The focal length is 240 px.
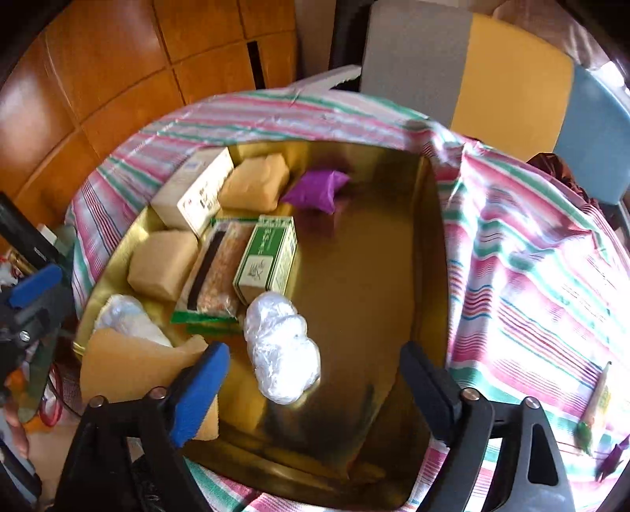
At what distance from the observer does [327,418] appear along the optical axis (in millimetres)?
139

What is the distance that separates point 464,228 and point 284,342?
179 millimetres

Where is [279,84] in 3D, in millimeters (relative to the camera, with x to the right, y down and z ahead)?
(-165, -930, 898)

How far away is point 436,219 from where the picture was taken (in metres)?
0.159

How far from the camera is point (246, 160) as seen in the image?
0.240 metres

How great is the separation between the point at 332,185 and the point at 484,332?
7.05 inches

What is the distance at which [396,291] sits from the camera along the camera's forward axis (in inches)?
7.09

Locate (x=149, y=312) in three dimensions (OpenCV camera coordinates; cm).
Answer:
(-15.0, 3.4, 18.3)

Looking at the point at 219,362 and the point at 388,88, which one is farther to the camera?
the point at 388,88

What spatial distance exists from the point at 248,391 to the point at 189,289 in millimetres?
88

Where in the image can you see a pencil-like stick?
[597,394]

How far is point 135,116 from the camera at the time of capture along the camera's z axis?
507 millimetres

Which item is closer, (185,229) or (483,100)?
(185,229)

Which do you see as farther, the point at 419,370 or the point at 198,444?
the point at 198,444

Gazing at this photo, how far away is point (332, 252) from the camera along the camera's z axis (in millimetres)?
204

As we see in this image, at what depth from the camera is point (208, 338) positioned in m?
0.172

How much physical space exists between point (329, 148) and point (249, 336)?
0.623ft

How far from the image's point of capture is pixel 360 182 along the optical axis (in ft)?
0.789
